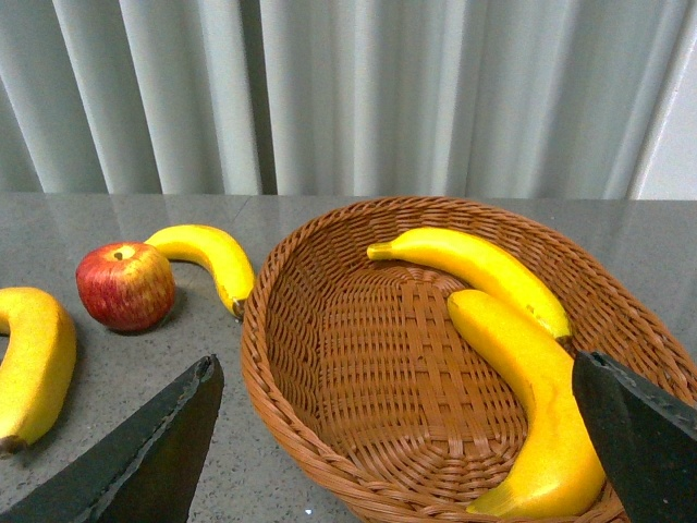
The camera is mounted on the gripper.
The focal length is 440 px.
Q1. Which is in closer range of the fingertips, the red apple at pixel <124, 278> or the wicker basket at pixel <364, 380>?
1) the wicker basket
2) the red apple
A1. 1) the wicker basket

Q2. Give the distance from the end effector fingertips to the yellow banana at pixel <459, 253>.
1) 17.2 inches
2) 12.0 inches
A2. 2) 12.0 inches

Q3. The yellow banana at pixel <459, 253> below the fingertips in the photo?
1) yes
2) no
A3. 2) no

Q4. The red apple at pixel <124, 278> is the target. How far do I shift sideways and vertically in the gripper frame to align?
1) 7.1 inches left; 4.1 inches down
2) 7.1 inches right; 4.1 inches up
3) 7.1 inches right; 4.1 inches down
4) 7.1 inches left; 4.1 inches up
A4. 1) 7.1 inches left; 4.1 inches down

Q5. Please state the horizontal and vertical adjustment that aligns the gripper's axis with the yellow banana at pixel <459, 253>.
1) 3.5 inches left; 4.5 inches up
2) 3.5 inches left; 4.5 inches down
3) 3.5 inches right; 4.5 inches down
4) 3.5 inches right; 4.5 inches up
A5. 3) 3.5 inches right; 4.5 inches down

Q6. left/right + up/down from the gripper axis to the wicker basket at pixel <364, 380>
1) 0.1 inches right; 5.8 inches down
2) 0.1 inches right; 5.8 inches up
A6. 1) 0.1 inches right; 5.8 inches down

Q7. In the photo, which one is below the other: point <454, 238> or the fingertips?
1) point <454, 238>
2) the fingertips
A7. 2) the fingertips

